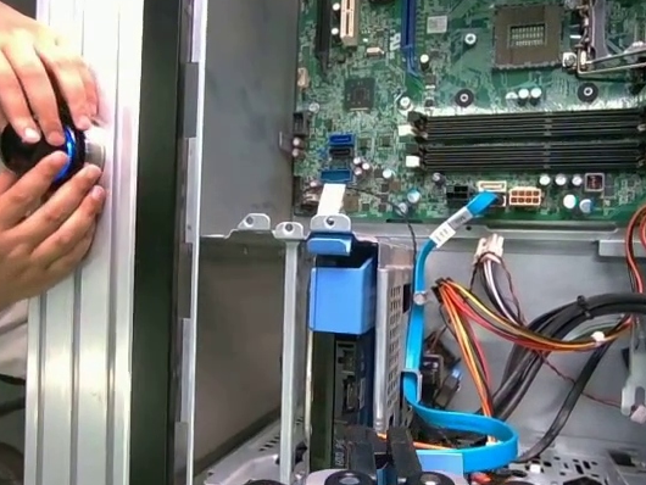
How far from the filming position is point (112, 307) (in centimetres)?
43.3

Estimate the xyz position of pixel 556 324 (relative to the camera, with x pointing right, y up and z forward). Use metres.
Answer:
(0.129, -0.046, 0.258)

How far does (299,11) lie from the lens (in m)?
0.365

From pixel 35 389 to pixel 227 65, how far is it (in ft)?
1.184

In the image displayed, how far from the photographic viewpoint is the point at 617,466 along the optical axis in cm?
27.7

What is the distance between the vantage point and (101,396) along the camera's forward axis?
429 millimetres

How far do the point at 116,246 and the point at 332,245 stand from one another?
0.995 ft

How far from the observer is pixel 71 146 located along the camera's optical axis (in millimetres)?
412

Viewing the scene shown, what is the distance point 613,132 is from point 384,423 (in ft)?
0.735

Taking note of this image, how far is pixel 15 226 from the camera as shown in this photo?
1.316ft

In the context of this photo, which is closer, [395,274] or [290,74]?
[395,274]

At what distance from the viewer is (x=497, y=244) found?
0.310 meters

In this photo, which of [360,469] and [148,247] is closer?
[360,469]

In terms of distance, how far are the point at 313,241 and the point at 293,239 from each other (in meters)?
0.013

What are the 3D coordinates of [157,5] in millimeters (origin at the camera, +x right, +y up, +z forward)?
(-69, 100, 209)

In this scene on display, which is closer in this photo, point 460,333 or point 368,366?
point 368,366

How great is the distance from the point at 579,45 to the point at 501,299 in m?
0.165

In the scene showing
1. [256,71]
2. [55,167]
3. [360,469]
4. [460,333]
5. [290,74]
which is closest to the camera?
[360,469]

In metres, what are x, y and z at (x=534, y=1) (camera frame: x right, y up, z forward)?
(0.136, 0.155, 0.307)

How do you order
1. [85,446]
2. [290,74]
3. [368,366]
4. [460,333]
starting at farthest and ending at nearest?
[85,446] > [290,74] > [460,333] > [368,366]

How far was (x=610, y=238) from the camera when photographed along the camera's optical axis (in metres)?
0.294

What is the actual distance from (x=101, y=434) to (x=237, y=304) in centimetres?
24.2

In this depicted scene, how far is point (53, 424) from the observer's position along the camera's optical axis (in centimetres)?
44.4
